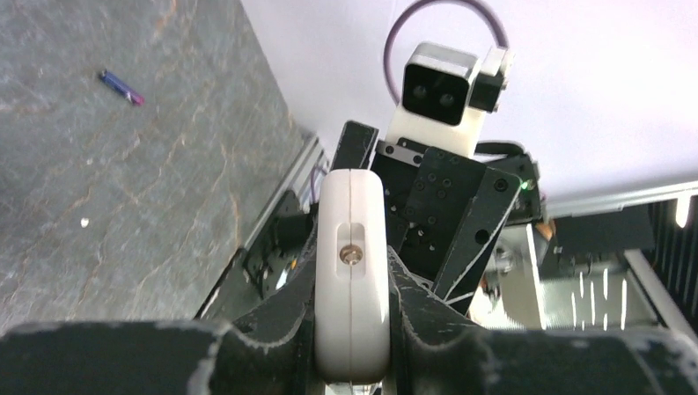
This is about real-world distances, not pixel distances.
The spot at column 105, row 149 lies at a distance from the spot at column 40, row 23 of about 111 millimetres.
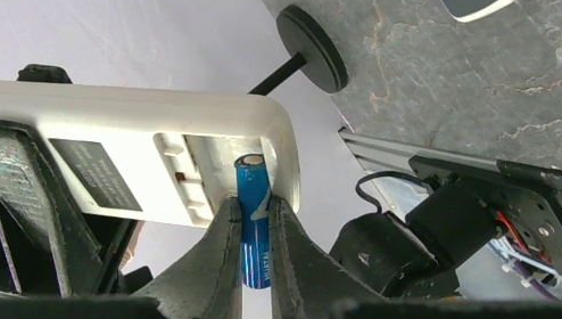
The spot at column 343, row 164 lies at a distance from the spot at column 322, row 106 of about 95 millimetres.
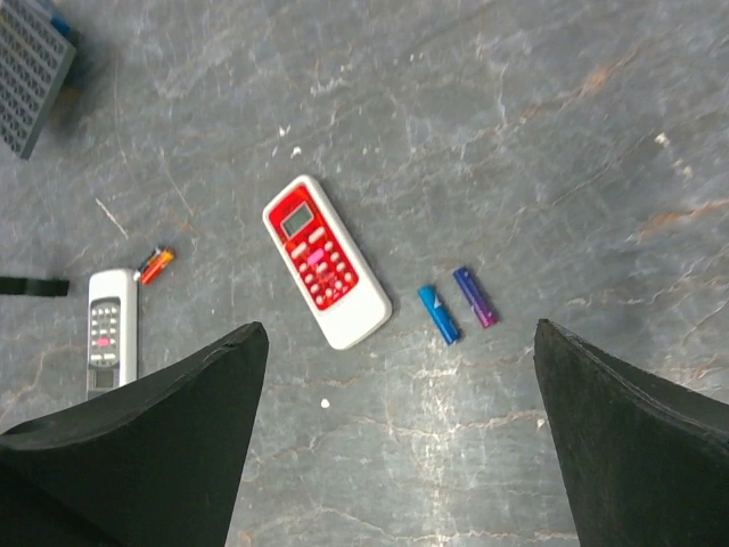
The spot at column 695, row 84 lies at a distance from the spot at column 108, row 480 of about 336 millimetres.
